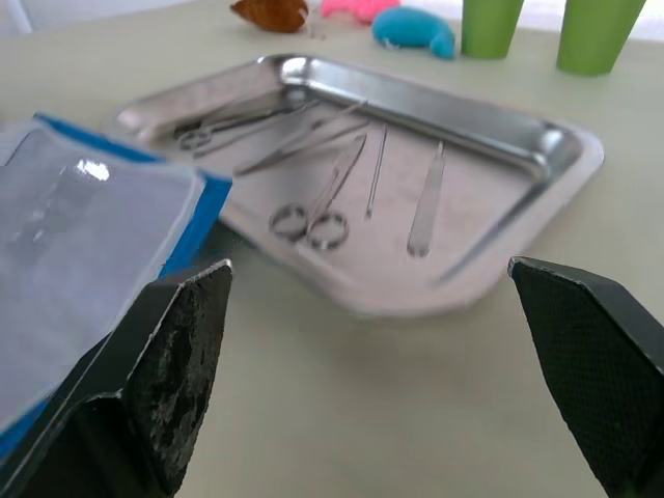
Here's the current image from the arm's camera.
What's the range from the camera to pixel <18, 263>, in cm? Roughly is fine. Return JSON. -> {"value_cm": 20}
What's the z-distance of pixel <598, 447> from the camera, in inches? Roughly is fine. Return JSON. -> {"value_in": 3}
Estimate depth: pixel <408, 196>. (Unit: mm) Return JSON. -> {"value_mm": 258}
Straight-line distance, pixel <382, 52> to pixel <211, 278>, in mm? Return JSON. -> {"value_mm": 507}
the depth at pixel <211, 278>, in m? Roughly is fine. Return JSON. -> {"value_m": 0.09}
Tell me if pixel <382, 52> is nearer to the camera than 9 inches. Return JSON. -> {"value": false}
